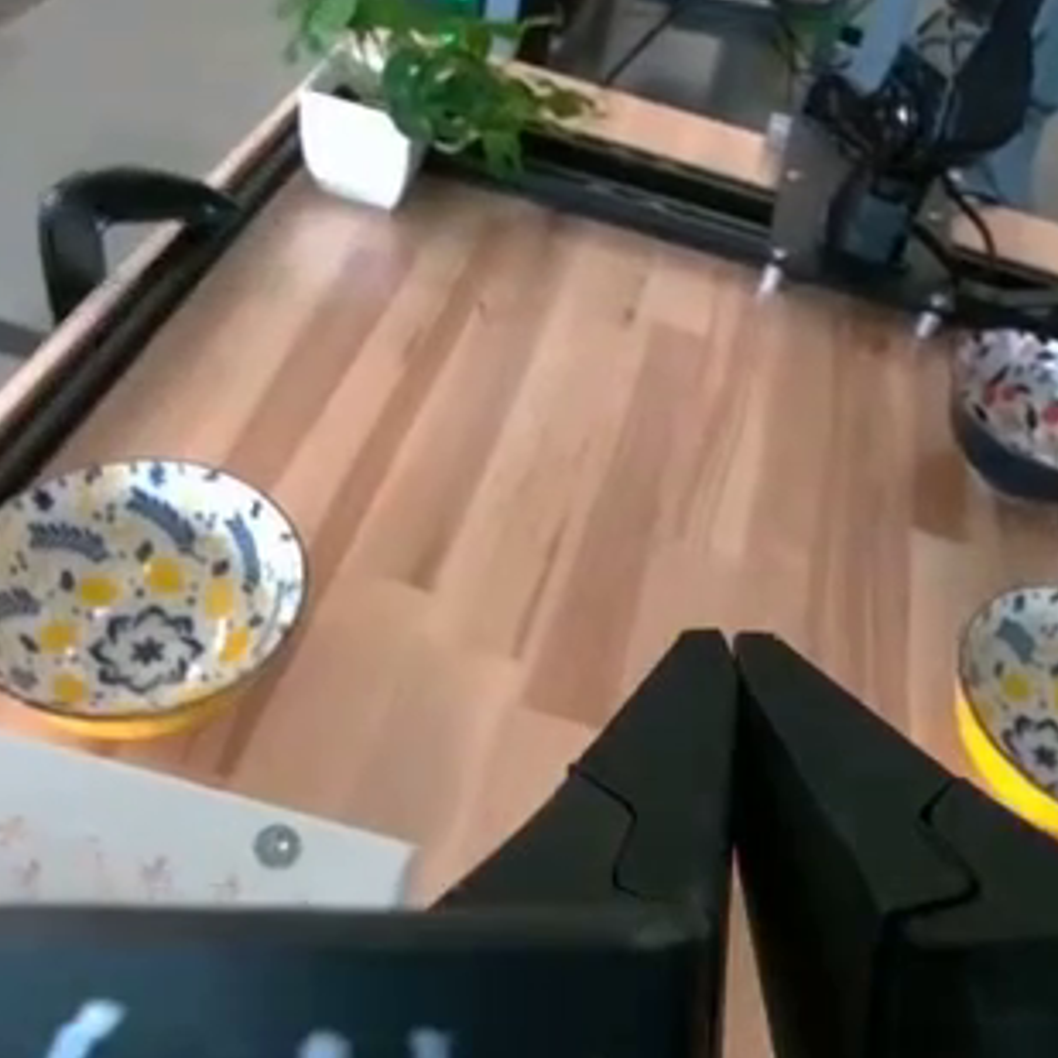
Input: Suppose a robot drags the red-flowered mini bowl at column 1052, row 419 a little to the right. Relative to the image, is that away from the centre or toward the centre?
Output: Away from the centre
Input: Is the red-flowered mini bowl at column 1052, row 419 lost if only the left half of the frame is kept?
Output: Yes
